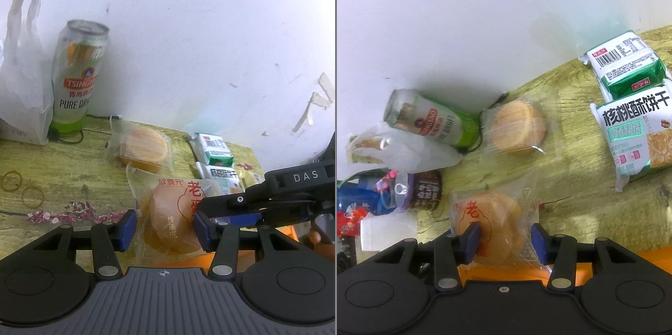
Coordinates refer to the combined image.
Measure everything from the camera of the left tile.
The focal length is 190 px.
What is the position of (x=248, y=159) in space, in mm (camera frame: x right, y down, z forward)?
(218, -23, 492)

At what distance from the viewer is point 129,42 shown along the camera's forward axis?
0.753 feet

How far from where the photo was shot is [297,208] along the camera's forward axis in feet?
0.47

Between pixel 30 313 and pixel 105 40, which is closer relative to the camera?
pixel 30 313

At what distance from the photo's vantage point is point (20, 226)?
167 millimetres

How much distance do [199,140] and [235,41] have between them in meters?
0.20

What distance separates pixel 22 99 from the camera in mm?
154

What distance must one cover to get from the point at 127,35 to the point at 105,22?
3.8 cm

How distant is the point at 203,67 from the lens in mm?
294

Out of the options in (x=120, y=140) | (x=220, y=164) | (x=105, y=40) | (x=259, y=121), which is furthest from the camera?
(x=259, y=121)

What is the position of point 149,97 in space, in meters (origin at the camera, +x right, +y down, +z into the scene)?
(-0.030, -0.121, 0.320)

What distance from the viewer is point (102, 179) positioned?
0.846 ft

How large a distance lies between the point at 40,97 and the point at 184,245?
0.21 m

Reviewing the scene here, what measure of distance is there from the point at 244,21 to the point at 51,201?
38.3 cm

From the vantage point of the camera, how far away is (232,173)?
356mm

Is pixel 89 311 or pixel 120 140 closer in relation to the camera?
pixel 89 311

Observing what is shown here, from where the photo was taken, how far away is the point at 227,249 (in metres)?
0.07
